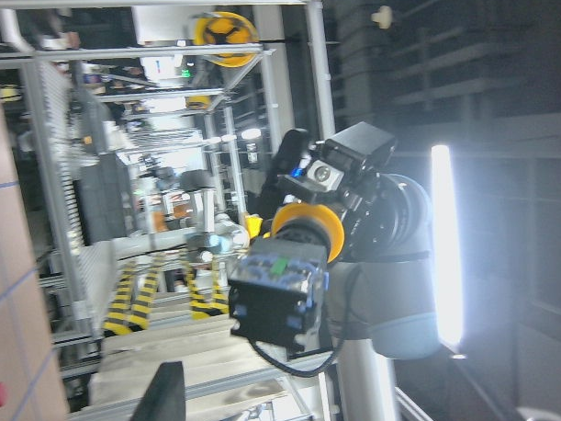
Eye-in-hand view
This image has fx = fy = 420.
1. Judge whether the button @ (280, 284) lies more than 10 cm away from the camera.
Yes
2. I want to know how far the surface at (317, 270) is from the camera. [cm]
22.7 cm
3. Looking at this photo, is the surface at (476, 386) or the surface at (303, 301) farther from where the picture was taken?
The surface at (303, 301)
4. What is the distance between the camera and the surface at (316, 300) (cm)?
23.7 cm
5. Which one is deeper in the image, the surface at (231, 305) or the surface at (16, 234)?
The surface at (16, 234)
6. What's the depth to the surface at (477, 406) (cm)?
12.2 cm
7. How far apart, point to point, are the surface at (231, 305) and the button @ (280, 284) (cm)?
3.4 cm
